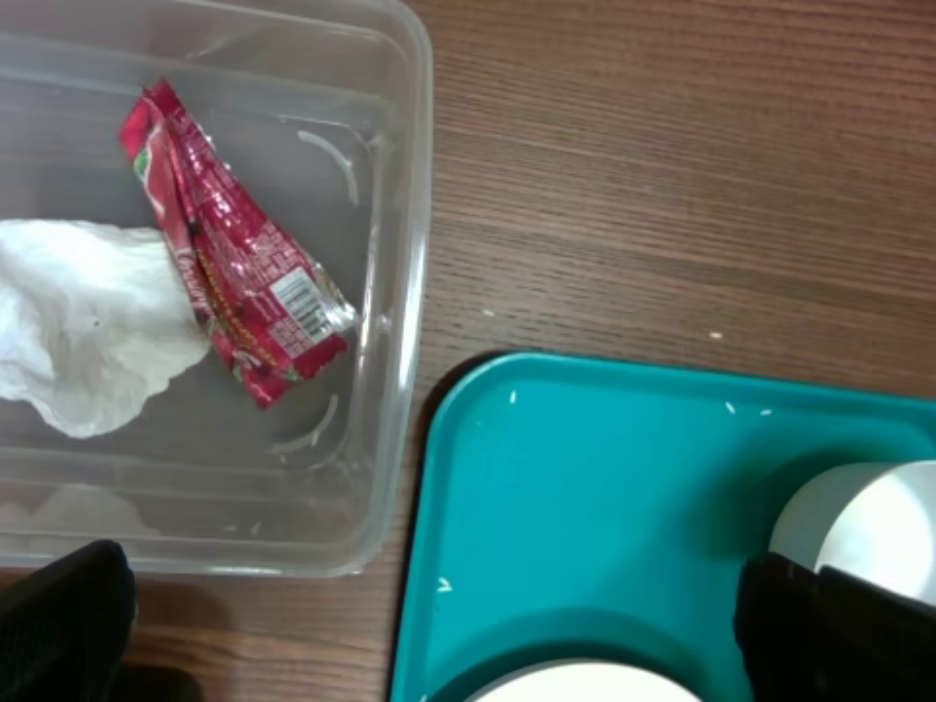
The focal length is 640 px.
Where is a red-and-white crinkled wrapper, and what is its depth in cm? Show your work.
Pixel: (275, 314)
Edges: (127, 123), (316, 371)
Span in the image = √((316 - 127)² + (371 - 123)²) = 312 px
True span ≈ 13.2 cm
Depth = focal length × true span / span in the image = 640 × 13.2 / 312 = 27.1 cm
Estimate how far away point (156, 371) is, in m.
0.27
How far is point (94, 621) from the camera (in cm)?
8.5
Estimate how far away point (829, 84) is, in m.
0.33
